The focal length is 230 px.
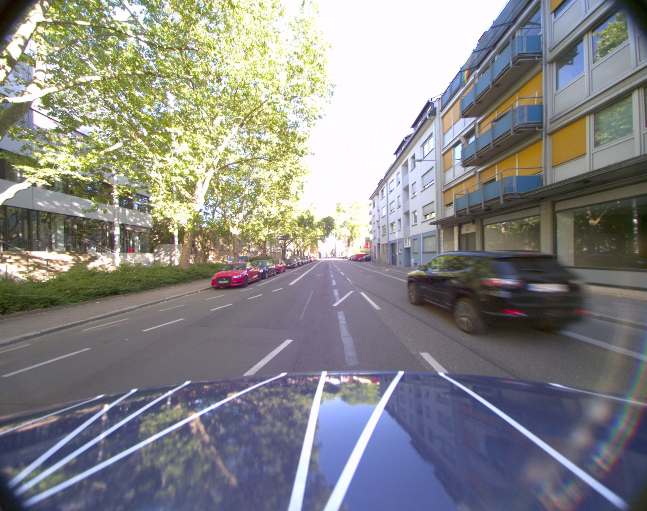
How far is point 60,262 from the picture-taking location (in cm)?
1398

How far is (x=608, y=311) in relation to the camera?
2555mm

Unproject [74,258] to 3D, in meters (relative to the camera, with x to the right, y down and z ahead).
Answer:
(-16.58, 0.05, 15.03)

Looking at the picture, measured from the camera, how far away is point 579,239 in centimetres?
1271

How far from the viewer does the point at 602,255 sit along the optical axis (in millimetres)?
12715

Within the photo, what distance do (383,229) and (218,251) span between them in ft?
116

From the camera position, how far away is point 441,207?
674 inches

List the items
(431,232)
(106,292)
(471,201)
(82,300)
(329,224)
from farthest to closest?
(329,224)
(431,232)
(471,201)
(106,292)
(82,300)

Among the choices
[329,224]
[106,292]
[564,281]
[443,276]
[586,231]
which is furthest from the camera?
[329,224]

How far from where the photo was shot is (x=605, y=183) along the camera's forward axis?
268 inches

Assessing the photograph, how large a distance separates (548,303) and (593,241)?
1569 cm

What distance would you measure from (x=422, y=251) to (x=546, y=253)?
1178cm

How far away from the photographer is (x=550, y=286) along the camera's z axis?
292 cm

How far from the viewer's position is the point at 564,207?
27.5 ft

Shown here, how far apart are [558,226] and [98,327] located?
51.5 feet

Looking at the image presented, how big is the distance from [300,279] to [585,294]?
15.1m

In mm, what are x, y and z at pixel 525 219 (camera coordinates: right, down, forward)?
(8897, -1691, 10080)

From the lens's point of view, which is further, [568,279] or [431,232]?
[431,232]

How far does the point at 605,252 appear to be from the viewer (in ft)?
41.7

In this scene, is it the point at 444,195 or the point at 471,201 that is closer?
the point at 471,201

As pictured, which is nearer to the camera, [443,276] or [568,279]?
[568,279]

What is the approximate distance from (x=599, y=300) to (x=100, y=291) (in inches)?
531

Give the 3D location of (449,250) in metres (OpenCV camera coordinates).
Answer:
(9.27, -0.54, 16.89)
